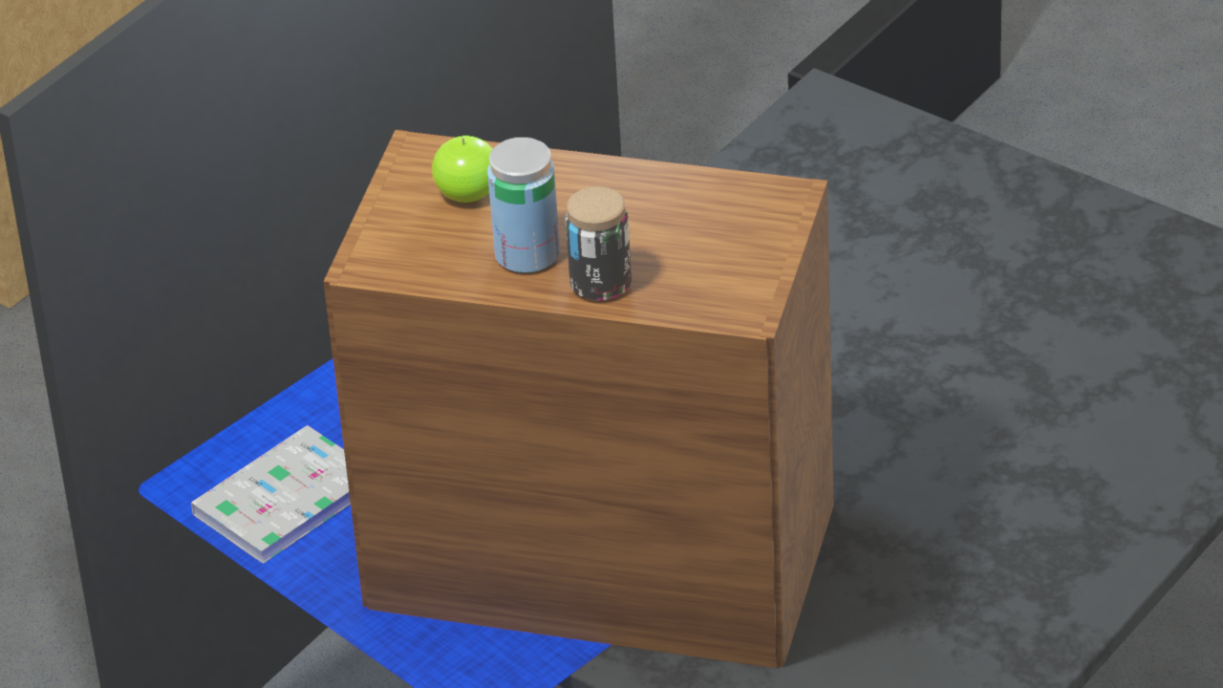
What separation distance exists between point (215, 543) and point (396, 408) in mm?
436

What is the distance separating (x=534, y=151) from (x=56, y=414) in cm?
93.4

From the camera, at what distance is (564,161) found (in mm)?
4715

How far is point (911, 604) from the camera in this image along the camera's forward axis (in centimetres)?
485.1

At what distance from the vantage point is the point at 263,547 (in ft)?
16.237

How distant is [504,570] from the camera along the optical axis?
4789mm

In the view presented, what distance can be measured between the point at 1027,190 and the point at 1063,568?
720mm

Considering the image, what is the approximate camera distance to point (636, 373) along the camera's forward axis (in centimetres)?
453.7

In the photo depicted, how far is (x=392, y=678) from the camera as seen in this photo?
576.0 cm

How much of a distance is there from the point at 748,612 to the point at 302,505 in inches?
23.84

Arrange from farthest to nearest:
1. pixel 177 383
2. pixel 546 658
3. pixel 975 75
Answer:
pixel 975 75
pixel 177 383
pixel 546 658

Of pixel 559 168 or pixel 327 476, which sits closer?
pixel 559 168

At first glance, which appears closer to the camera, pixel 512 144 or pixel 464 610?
pixel 512 144

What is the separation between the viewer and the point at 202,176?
17.057 feet

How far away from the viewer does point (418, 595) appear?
4851 mm

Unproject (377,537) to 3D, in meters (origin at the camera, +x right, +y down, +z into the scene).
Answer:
(-0.272, 0.225, 4.805)

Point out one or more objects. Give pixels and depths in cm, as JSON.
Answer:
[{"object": "book", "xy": [278, 495], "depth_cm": 501.8}]

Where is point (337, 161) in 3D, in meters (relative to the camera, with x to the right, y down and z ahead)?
(-0.360, -0.240, 5.438)
